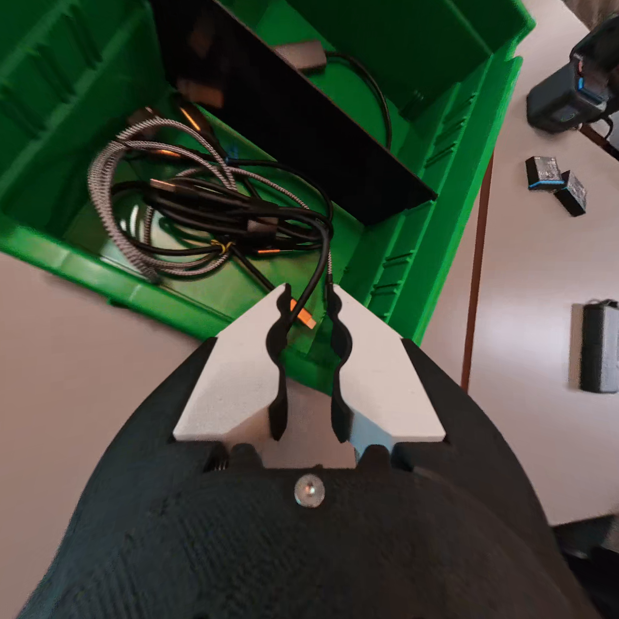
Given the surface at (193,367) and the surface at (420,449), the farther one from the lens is the surface at (193,367).
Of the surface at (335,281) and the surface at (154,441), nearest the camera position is the surface at (154,441).
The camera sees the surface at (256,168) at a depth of 20.9 centimetres.
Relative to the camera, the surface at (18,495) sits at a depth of 15.5 centimetres.
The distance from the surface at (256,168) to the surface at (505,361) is 35.7 centimetres.
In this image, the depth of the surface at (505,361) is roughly 32.4 centimetres.
